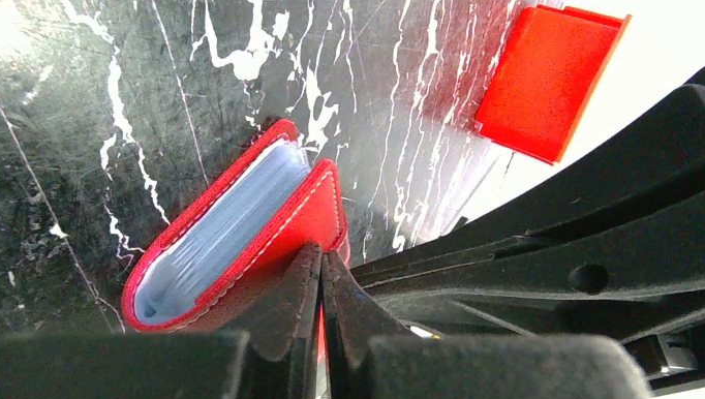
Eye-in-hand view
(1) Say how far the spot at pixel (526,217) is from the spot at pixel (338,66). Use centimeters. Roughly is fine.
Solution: 8
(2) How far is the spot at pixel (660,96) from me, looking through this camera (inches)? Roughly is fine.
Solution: 23
